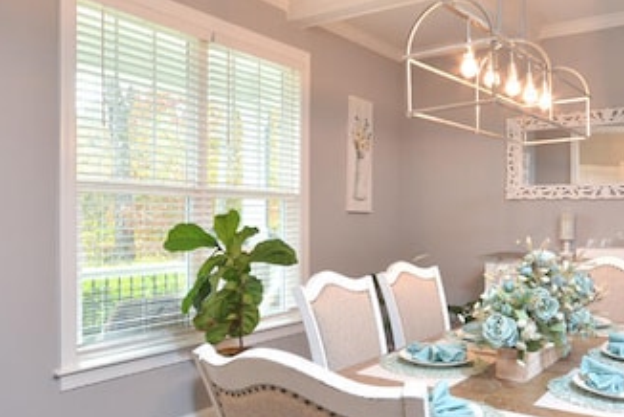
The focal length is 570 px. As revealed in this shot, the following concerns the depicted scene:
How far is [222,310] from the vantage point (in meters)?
3.07

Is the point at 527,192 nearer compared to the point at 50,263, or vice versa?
the point at 50,263

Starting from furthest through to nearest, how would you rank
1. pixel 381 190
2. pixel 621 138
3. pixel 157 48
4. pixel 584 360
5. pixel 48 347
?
pixel 381 190 → pixel 621 138 → pixel 157 48 → pixel 48 347 → pixel 584 360

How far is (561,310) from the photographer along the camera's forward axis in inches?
67.6

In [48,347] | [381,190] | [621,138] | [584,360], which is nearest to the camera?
[584,360]

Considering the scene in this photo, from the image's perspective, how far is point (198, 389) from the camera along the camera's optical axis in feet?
10.9

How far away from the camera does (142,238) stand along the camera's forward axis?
3.14 meters

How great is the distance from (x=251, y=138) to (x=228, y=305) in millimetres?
1149

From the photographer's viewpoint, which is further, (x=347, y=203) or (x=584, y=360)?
(x=347, y=203)

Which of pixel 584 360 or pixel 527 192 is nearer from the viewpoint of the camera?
pixel 584 360

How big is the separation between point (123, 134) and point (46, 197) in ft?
1.68

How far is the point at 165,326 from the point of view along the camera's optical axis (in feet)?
10.7

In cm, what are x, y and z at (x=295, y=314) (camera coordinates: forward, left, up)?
(398, 10, -75)

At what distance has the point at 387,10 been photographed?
3.93 meters

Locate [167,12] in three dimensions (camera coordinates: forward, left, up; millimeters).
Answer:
(3209, 738, 1020)

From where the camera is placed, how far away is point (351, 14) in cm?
371

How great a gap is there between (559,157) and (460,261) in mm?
1144

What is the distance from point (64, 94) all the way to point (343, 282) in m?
1.55

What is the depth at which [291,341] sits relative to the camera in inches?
157

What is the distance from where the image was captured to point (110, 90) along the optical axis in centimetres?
300

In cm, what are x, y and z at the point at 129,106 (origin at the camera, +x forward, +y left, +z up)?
(308, 91, 51)

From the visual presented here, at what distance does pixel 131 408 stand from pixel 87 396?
254 mm

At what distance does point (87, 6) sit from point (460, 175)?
2.92 metres
